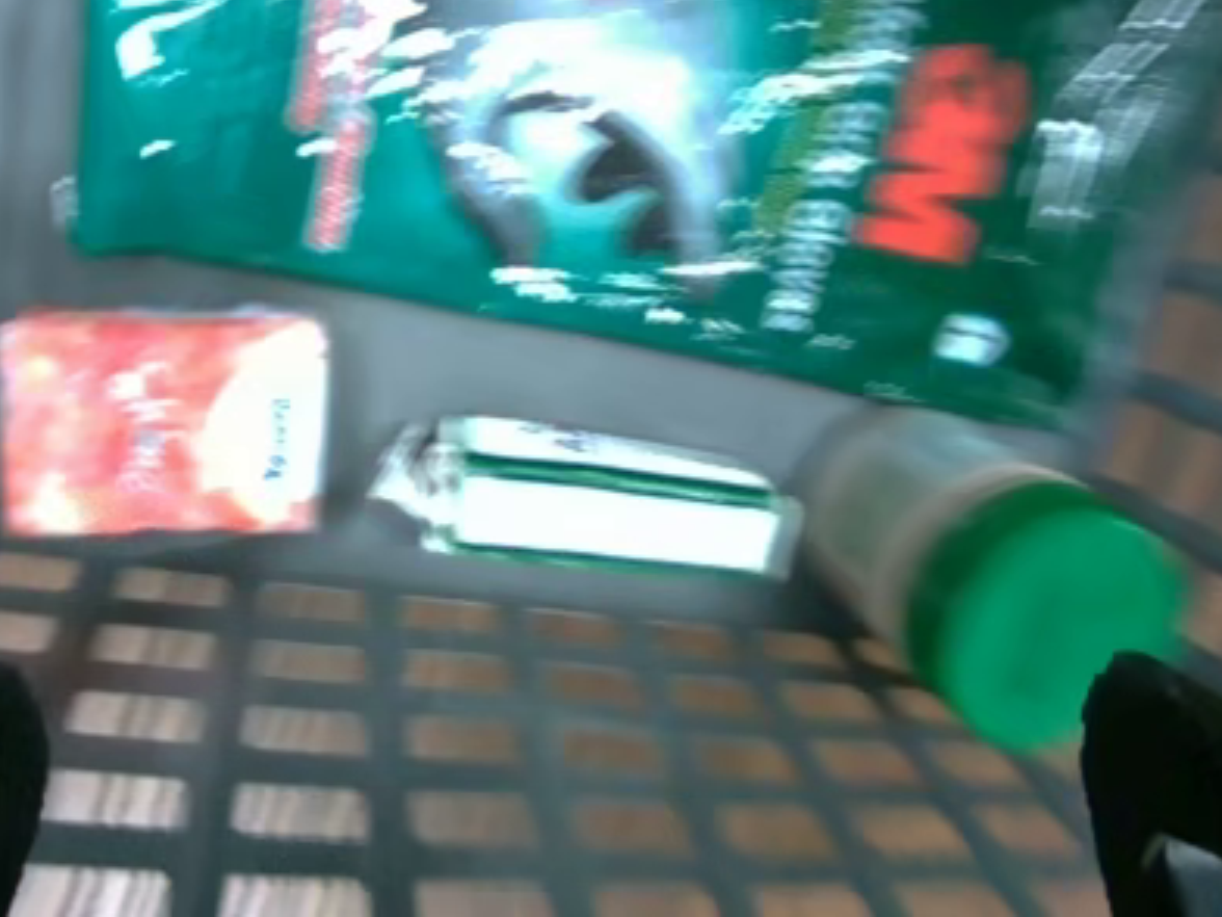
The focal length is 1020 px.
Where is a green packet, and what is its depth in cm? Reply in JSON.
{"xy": [568, 60], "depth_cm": 24.5}
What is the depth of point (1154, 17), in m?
0.273
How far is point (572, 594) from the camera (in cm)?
28.7
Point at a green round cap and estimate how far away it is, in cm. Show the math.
Pixel: (1045, 591)
Endpoints: (947, 704), (1130, 521)
Apparent size = √((1130 − 947)² + (704 − 521)²) = 259 px
Actual size ≈ 6.3 cm
Depth = focal length × actual size ÷ apparent size = 1020 × 6.3 ÷ 259 = 24.8 cm
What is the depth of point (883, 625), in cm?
26.9
